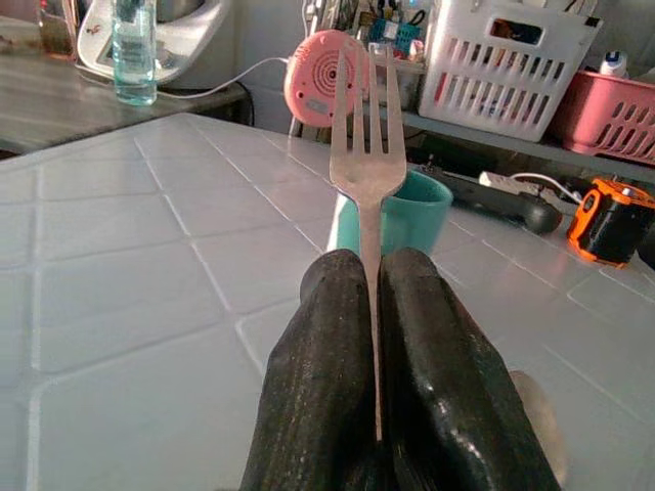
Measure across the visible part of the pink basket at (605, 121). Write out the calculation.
Actual span ≈ 12.6 cm
Opposite edges: (600, 155), (613, 76)
Span in pixels = sqrt((613 - 600)^2 + (155 - 76)^2) = 80 px
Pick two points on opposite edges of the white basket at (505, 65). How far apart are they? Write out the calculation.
Actual span ≈ 23.0 cm
Opposite edges: (427, 48), (570, 80)
Span in pixels = sqrt((570 - 427)^2 + (80 - 48)^2) = 147 px
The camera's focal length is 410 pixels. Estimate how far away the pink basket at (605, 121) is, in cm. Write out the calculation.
Distance = focal length * actual span / span in pixels = 410 * 12.6 / 80 = 64.6 cm
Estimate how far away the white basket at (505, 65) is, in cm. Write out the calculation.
Distance = focal length * actual span / span in pixels = 410 * 23.0 / 147 = 64.1 cm
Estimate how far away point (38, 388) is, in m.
0.197
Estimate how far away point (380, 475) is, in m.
0.067
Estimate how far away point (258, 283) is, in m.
0.310
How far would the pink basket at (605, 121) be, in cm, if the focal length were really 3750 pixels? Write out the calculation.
Distance = focal length * actual span / span in pixels = 3750 * 12.6 / 80 = 590.6 cm
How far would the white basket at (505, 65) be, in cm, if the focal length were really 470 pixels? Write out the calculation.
Distance = focal length * actual span / span in pixels = 470 * 23.0 / 147 = 73.5 cm
